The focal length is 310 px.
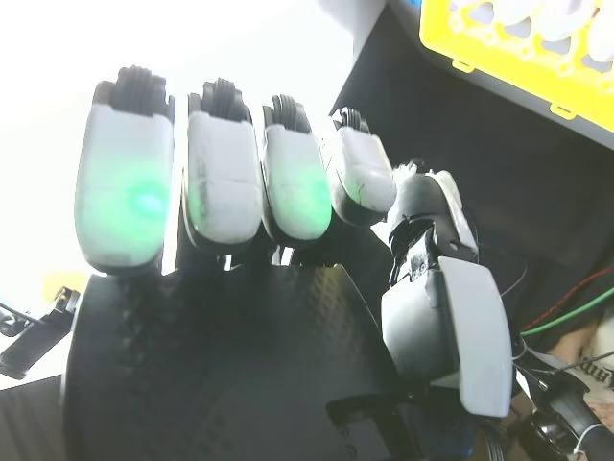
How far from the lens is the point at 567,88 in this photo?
316 millimetres

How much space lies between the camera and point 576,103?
31.5 cm

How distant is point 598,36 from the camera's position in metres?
0.218

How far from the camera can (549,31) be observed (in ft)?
0.800

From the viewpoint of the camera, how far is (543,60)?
31.3 centimetres

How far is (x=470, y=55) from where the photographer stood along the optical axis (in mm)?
362

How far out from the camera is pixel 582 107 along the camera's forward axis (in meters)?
0.311

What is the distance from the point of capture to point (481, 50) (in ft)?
1.153
